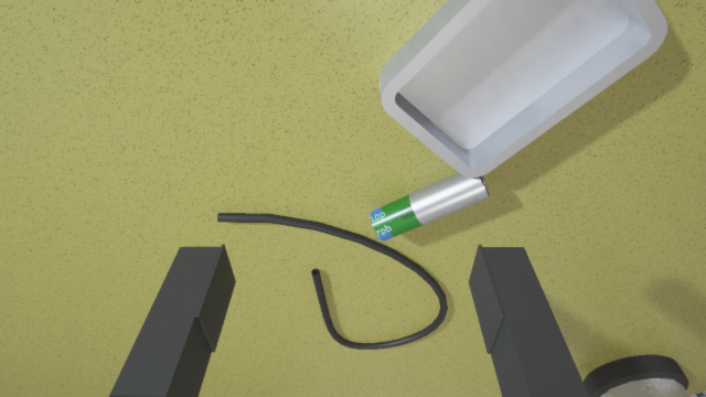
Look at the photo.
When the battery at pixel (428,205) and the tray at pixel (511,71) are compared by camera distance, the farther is the battery.
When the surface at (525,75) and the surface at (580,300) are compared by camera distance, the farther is the surface at (580,300).
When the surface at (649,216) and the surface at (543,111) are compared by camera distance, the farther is the surface at (649,216).
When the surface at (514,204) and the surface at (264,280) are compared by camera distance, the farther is the surface at (264,280).
